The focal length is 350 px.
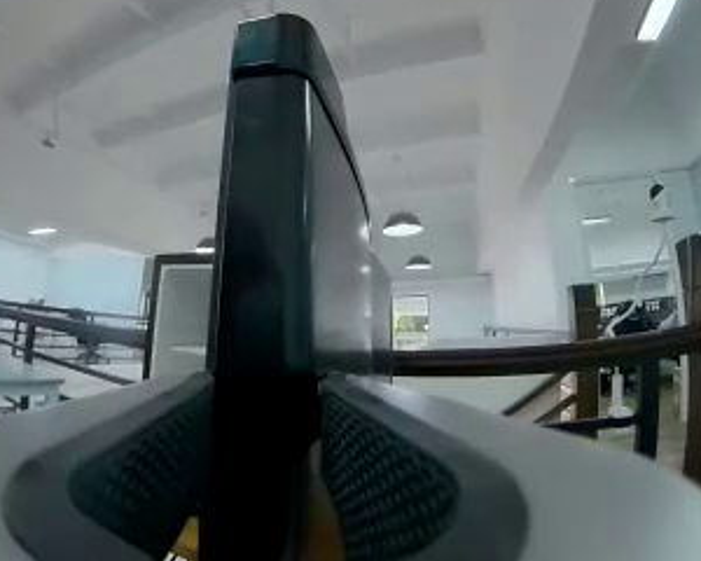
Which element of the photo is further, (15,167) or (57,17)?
(15,167)

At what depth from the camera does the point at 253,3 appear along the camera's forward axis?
2224 millimetres

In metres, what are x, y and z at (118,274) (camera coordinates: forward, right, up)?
(5.679, -4.240, -0.057)

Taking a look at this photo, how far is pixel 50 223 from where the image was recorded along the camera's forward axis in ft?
13.145

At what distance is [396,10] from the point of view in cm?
265.2

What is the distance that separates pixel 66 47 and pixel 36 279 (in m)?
4.110

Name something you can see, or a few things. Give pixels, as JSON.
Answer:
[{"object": "fridge door", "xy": [274, 220]}]

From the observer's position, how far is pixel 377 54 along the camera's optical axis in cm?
325.1

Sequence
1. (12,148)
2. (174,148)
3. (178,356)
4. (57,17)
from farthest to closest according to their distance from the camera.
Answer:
(174,148)
(12,148)
(57,17)
(178,356)

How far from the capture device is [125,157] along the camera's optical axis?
476.2 centimetres

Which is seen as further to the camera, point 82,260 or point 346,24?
point 82,260

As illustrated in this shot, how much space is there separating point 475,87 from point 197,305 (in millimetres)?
4364

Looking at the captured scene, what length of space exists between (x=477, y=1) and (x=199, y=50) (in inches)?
109.54

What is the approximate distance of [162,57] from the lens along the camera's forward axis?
9.303 ft

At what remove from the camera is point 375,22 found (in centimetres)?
278.3

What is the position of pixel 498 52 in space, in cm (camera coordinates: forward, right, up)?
(264.0, 138.5, 187.8)

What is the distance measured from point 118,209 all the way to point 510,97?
5788 mm

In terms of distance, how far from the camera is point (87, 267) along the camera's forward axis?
5203 millimetres
